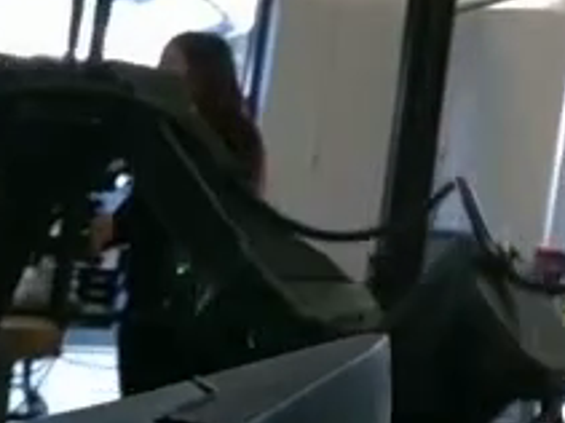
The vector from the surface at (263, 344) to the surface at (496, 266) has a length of 11.4cm.
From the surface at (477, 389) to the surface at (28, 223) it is 34.9cm.
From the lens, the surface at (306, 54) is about 462.4cm away.
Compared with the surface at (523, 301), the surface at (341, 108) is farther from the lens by 424.6cm.
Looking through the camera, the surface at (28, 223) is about 59.3cm away.
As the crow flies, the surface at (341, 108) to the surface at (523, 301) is 429.1cm.
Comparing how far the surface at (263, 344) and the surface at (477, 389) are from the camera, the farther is the surface at (263, 344).
